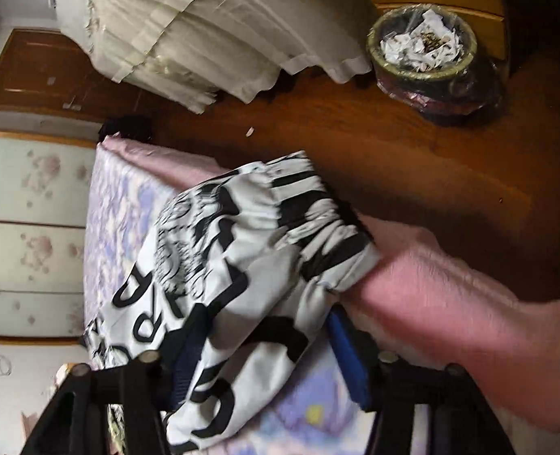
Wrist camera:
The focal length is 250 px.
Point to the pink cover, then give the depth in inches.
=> (448, 288), 3.2in
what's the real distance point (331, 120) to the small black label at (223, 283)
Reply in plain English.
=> I can't spot any small black label.
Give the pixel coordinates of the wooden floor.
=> (388, 146)
